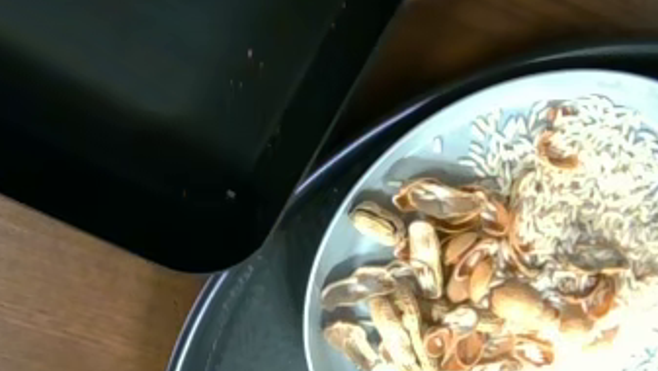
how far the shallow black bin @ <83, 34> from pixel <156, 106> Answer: 3.4cm
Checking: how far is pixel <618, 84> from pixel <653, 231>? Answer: 6.2cm
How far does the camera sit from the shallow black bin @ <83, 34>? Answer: 21.4cm
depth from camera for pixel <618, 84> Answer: 22.9cm
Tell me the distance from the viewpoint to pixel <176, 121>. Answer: 22.6cm
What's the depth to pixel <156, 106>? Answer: 22.4cm
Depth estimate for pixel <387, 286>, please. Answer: 24.3cm
